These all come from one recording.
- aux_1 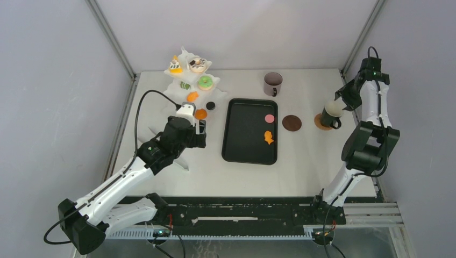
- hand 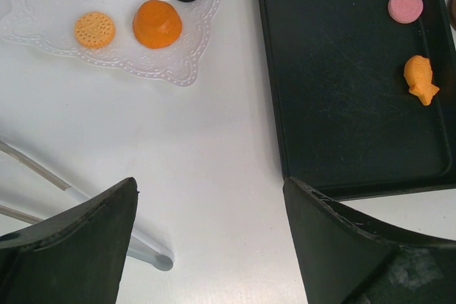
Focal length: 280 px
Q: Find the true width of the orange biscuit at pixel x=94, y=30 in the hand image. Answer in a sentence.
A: The real-world width of the orange biscuit at pixel x=94, y=30 in the hand image is close to 5.0 centimetres.
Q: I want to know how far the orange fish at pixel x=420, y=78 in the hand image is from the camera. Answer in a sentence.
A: Along the camera's viewing axis, the orange fish at pixel x=420, y=78 in the hand image is 34.6 centimetres out.
